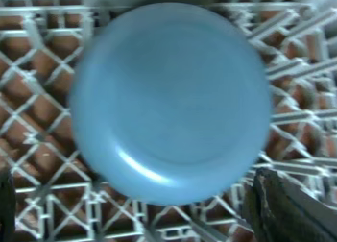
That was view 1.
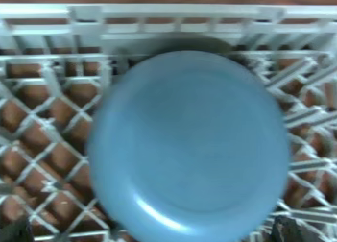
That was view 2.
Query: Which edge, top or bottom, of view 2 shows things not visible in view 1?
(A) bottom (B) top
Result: B
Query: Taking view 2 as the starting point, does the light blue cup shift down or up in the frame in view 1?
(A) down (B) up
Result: B
